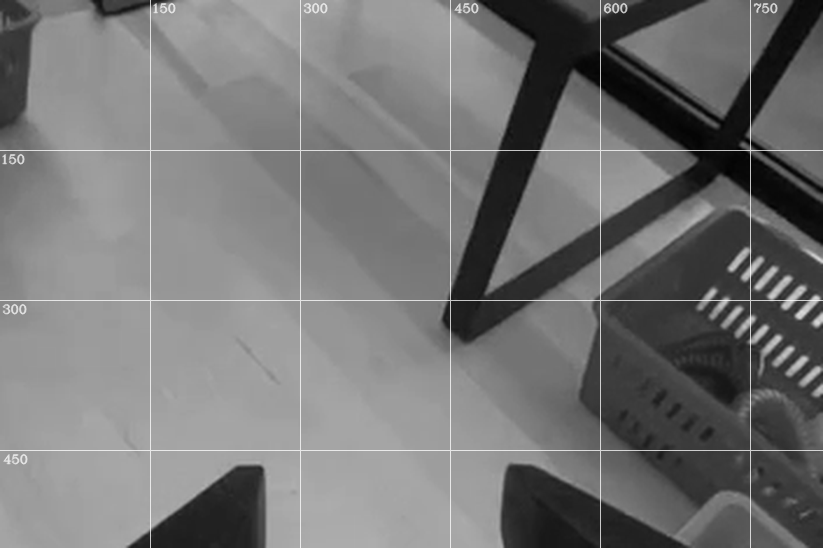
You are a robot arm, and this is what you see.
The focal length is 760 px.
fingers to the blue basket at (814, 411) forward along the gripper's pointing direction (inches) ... 9
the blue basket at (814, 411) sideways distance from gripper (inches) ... right 8
